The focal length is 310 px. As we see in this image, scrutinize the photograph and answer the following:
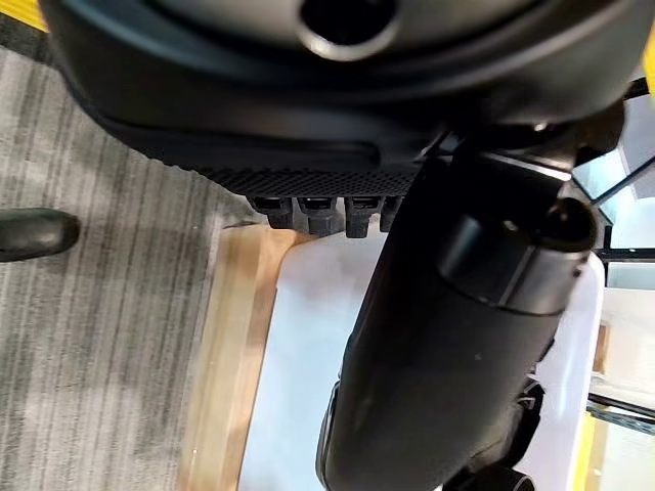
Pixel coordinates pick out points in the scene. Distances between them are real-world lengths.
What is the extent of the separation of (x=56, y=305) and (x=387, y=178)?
0.58 meters

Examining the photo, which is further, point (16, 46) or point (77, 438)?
point (77, 438)

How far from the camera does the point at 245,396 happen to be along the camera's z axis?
0.46 m

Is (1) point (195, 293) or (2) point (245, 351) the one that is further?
(1) point (195, 293)

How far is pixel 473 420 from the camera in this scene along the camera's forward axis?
2.84 inches

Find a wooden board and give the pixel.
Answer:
(220, 359)

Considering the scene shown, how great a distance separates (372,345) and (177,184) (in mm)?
580

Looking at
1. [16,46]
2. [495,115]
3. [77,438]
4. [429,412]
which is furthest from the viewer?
[77,438]

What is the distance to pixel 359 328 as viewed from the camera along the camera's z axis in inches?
3.19

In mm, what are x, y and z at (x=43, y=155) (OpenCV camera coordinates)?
(-427, -144, 440)

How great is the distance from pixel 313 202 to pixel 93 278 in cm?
50.5

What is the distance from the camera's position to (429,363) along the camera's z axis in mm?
68

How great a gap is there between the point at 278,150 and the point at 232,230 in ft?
1.73

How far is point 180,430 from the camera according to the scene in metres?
0.57

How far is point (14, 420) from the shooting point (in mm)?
435

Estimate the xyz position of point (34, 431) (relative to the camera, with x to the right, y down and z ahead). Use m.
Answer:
(-0.454, 0.254, 0.449)

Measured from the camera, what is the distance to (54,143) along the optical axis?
1.468ft

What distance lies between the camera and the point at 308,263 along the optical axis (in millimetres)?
420
